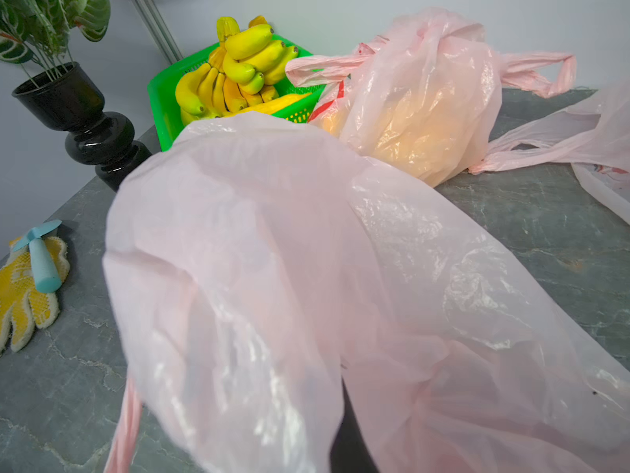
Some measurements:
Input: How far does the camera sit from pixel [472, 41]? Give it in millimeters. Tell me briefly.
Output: The camera sees pixel [472, 41] at a depth of 250 mm.
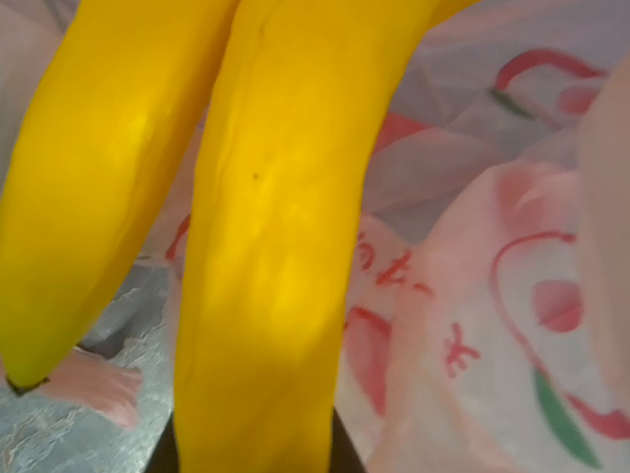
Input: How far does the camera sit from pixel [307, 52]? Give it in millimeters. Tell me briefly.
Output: The camera sees pixel [307, 52] at a depth of 63 mm.
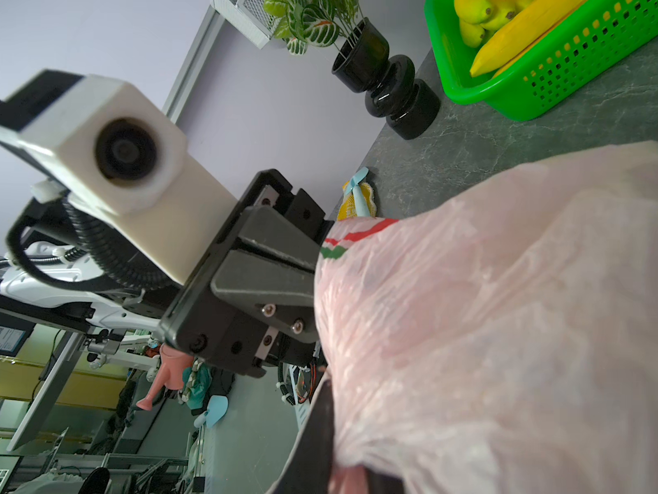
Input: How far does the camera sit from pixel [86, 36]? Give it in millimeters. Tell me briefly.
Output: The camera sees pixel [86, 36] at a depth of 482 mm.
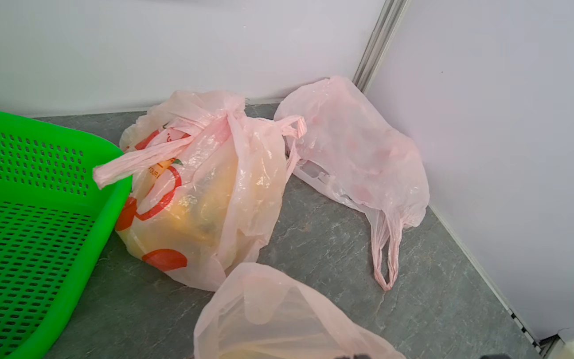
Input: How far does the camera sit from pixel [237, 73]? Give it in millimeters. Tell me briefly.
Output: The camera sees pixel [237, 73] at a depth of 665 mm.
